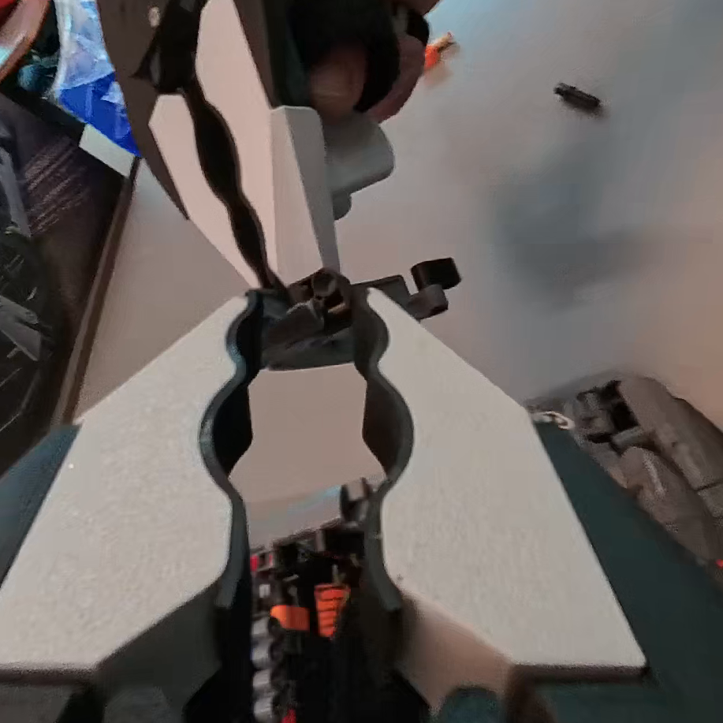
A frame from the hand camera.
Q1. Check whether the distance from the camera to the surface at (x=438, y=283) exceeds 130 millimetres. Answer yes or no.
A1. Yes

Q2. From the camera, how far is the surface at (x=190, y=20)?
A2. 19.3 centimetres

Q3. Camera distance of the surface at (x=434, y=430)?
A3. 9.4 centimetres

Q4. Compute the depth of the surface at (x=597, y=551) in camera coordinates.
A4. 7.7 centimetres

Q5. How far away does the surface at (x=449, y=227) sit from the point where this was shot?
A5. 31.3 centimetres

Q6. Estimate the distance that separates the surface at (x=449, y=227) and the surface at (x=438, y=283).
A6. 12.3 centimetres

